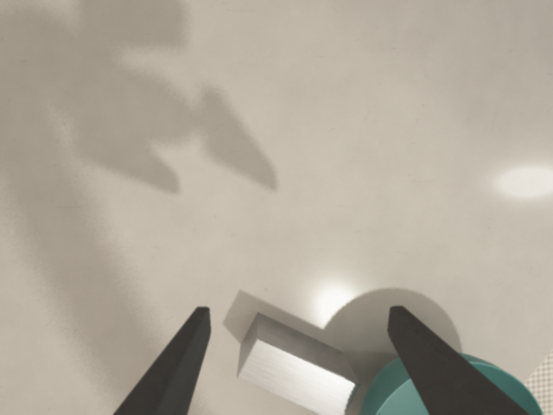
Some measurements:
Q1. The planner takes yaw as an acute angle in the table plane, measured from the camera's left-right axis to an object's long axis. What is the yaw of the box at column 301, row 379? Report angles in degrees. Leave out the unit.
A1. 27

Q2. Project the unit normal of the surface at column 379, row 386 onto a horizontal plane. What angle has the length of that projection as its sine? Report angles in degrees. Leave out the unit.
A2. 71

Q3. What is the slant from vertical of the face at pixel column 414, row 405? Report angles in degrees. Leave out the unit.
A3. 90

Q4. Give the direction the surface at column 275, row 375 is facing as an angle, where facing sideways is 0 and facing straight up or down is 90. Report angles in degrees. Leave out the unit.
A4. 90

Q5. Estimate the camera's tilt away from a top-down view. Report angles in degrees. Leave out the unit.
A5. 5

